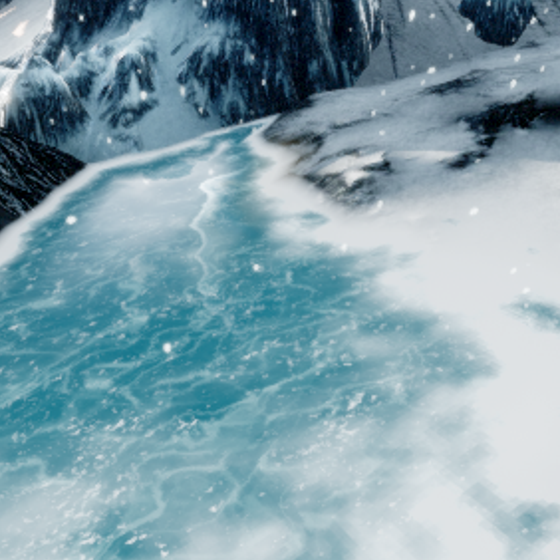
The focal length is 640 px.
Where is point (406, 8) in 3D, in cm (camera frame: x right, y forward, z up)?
(288, 1397, 606)

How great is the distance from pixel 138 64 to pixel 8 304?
6.29 m

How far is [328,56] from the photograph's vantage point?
42.4 ft

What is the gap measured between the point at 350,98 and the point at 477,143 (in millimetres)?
4086

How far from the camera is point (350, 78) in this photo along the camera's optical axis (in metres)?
13.0

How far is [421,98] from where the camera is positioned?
386 inches

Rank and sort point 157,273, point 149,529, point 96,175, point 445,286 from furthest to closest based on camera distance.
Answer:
point 96,175
point 157,273
point 445,286
point 149,529

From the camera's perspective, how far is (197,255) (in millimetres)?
7224

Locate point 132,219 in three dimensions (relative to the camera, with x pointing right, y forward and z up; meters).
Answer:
(-1.86, 8.80, 0.79)

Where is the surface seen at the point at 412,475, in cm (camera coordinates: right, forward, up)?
(77, 354, -112)

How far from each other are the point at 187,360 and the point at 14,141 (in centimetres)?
588

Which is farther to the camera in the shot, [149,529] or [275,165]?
[275,165]

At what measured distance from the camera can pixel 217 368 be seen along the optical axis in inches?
201

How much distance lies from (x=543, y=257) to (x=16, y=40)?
1852 cm

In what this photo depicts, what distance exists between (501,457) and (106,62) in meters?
11.0

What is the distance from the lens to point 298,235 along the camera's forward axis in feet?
22.4

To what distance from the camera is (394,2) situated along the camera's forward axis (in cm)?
1408

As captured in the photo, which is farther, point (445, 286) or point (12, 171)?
point (12, 171)

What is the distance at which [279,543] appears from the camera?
3409 millimetres

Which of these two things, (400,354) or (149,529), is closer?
(149,529)

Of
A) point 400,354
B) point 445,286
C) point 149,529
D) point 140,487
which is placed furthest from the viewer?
point 445,286

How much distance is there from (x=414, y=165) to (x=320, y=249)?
1.94 m

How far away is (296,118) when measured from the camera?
35.9ft
